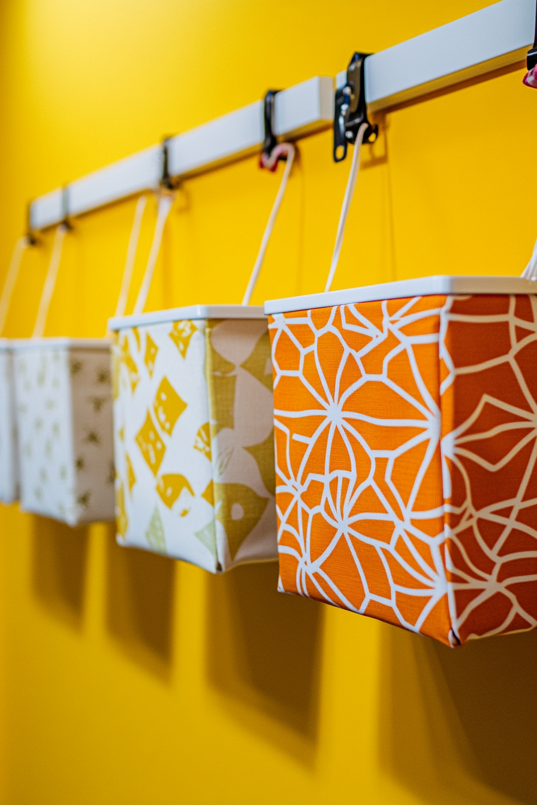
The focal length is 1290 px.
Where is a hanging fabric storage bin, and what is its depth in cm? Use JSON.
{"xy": [196, 427], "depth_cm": 96.6}
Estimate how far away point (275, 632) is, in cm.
110.7
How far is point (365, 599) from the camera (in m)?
0.82
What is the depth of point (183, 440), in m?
0.98
